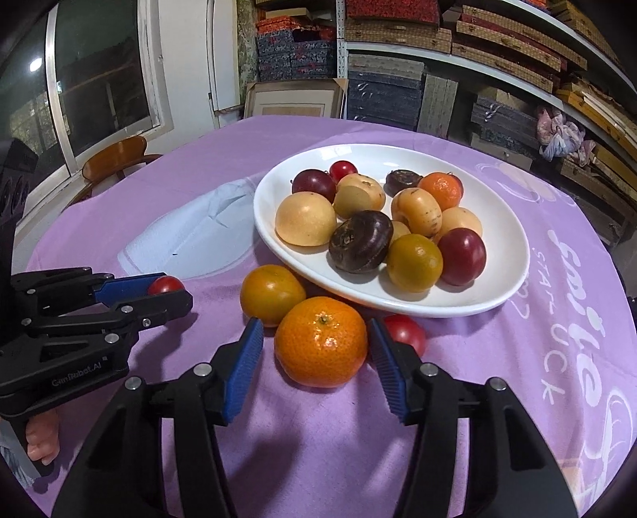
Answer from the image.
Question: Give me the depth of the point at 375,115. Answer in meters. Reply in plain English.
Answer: Its depth is about 1.118 m.

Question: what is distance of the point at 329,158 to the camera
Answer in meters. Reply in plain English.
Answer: Roughly 0.279 m from the viewpoint.

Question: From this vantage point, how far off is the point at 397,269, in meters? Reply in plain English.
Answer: 0.145 m or so.

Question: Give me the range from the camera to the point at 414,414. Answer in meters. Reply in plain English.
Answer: Around 0.062 m.

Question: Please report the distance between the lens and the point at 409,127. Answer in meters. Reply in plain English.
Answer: Looks like 1.075 m.

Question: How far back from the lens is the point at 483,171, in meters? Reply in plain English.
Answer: It's roughly 0.350 m from the lens.

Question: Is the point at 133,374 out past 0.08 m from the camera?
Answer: yes

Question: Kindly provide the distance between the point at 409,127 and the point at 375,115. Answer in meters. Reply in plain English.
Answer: Roughly 0.193 m in a straight line.

